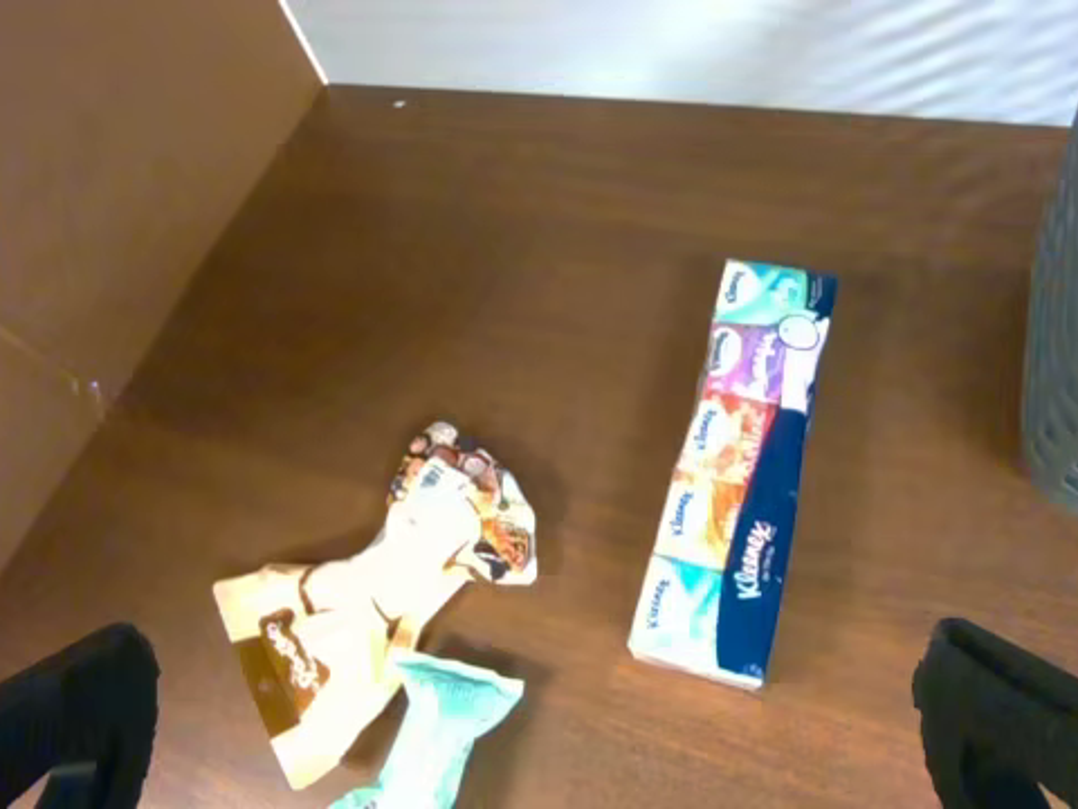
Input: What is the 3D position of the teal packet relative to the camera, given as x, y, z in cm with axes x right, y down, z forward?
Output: -7.1, 18.9, 42.2
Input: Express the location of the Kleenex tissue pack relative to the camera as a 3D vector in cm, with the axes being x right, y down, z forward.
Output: 10.5, 3.7, 42.7
